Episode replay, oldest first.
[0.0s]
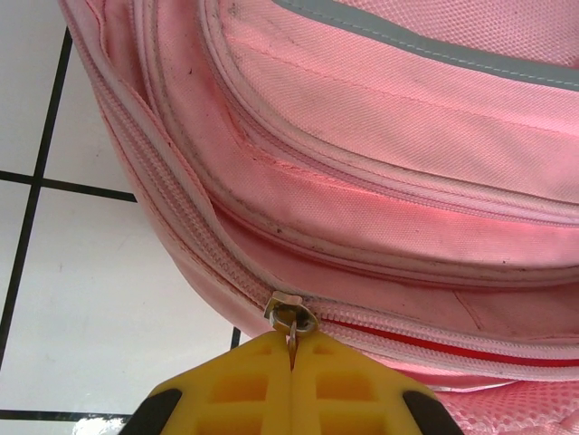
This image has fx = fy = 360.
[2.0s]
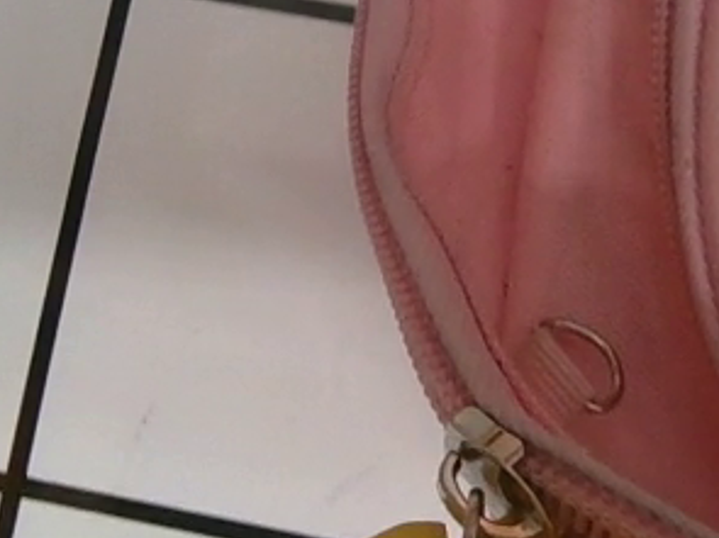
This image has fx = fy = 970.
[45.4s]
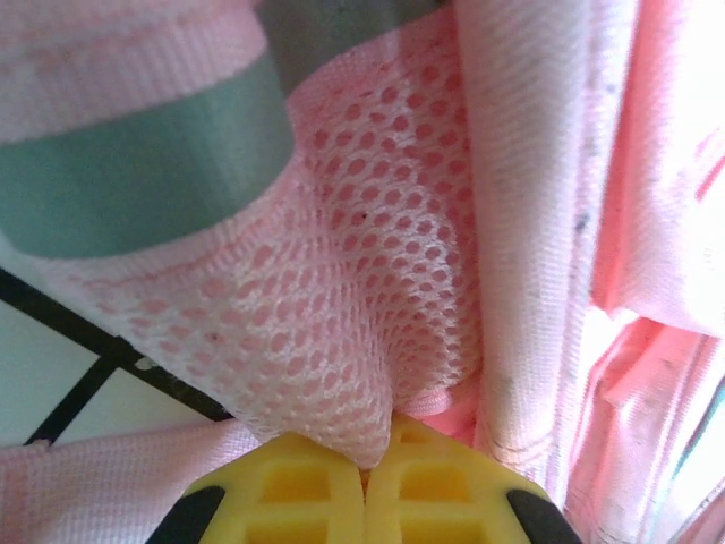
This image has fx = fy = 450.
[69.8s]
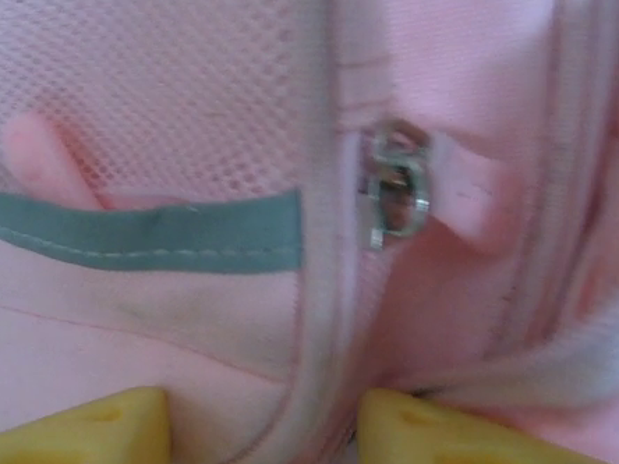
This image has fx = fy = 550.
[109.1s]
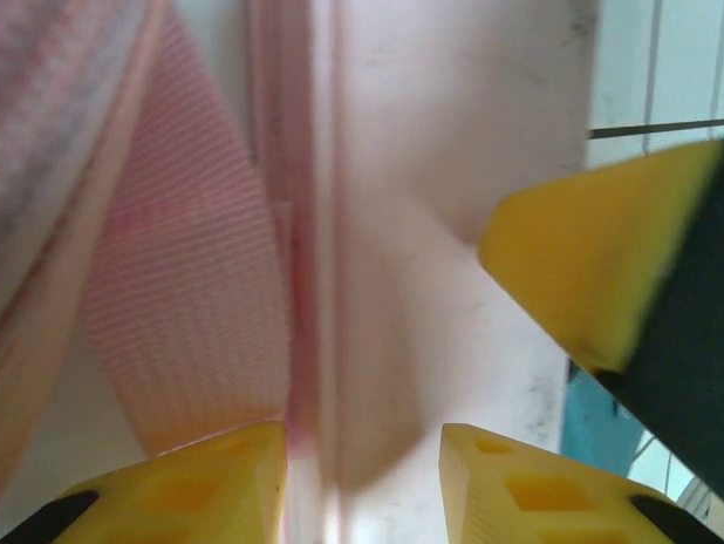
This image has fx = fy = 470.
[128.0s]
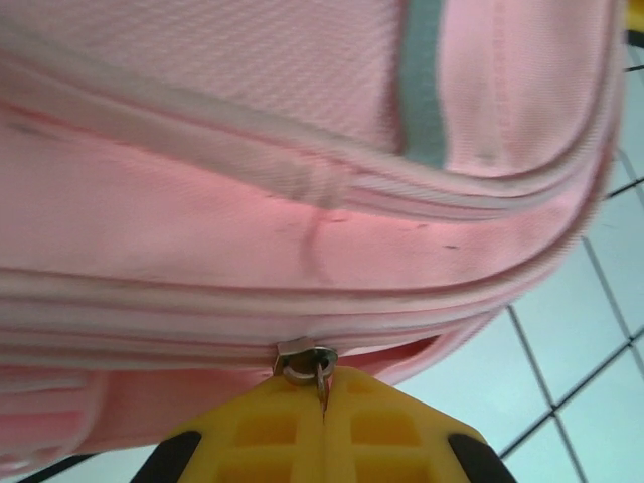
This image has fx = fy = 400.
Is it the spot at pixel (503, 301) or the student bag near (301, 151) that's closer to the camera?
The student bag near (301, 151).
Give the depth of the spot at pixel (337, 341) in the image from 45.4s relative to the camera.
6.7 centimeters.
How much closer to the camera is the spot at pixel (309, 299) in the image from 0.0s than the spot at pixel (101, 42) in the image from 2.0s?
9.6 centimeters.
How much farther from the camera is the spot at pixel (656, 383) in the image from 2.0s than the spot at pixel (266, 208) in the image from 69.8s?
6.8 centimeters.
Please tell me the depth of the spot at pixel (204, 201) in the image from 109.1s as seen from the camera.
7.5 centimeters.
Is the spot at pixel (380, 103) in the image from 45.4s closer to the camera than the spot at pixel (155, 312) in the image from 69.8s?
Yes.
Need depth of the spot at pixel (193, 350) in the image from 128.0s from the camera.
7.8 centimeters.
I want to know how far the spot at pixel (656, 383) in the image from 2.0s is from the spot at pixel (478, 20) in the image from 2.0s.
6.7 centimeters.
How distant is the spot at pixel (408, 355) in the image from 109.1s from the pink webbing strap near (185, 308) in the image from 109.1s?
4.6 centimeters.
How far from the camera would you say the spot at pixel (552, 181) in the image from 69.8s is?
8.6 centimeters.
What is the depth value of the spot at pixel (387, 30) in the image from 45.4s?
5.9 centimeters.
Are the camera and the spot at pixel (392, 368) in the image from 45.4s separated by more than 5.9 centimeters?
Yes.
